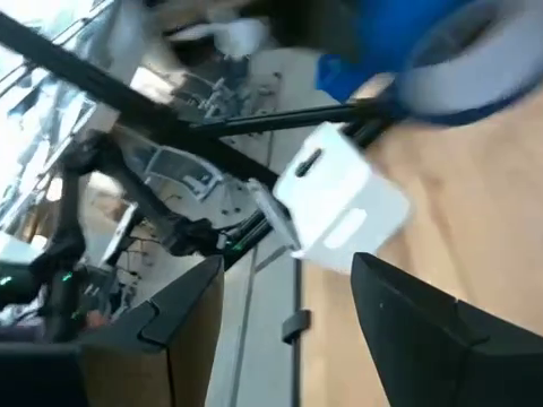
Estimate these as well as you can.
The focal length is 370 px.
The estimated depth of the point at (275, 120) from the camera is 21.3 in.
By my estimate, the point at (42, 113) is 167.3 in from the camera.
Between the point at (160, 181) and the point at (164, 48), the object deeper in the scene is the point at (160, 181).
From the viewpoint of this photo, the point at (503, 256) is 12.2 in away.
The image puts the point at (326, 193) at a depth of 21.6 in.
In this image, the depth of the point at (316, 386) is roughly 16.5 in.
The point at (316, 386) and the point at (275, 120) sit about 14.0 in from each other.
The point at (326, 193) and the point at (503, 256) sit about 10.6 in from each other.
